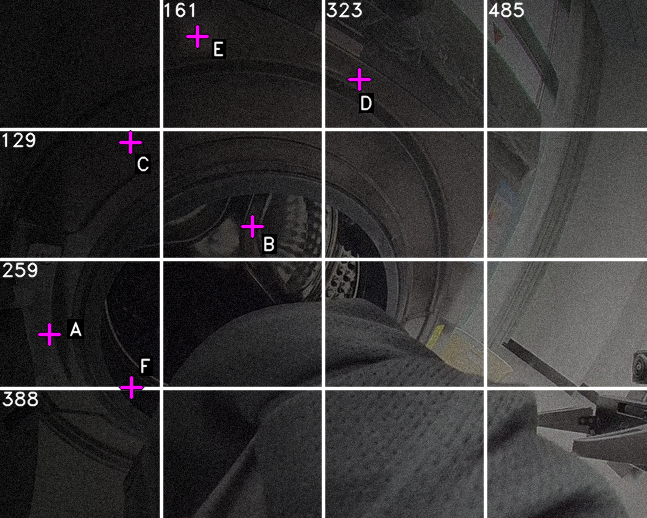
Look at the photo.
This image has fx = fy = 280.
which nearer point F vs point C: point C
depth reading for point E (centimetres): 13
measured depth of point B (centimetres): 49
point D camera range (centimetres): 19
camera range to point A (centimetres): 15
